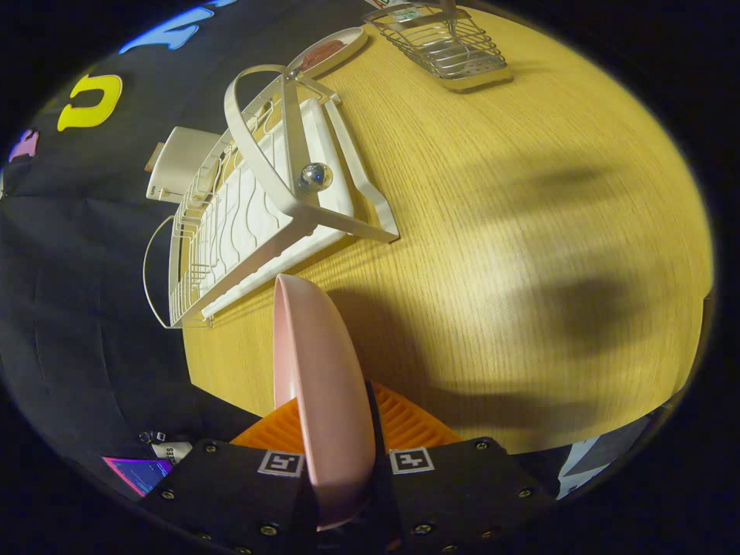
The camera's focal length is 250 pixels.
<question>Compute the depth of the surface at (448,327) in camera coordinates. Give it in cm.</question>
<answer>15 centimetres</answer>
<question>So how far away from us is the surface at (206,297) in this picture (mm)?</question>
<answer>204 millimetres</answer>
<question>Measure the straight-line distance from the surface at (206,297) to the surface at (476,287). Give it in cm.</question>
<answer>23 centimetres</answer>
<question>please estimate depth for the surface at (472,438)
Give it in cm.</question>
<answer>12 centimetres</answer>
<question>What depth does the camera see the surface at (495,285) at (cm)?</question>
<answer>13 centimetres</answer>
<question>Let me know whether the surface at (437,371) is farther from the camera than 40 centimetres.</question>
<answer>no</answer>
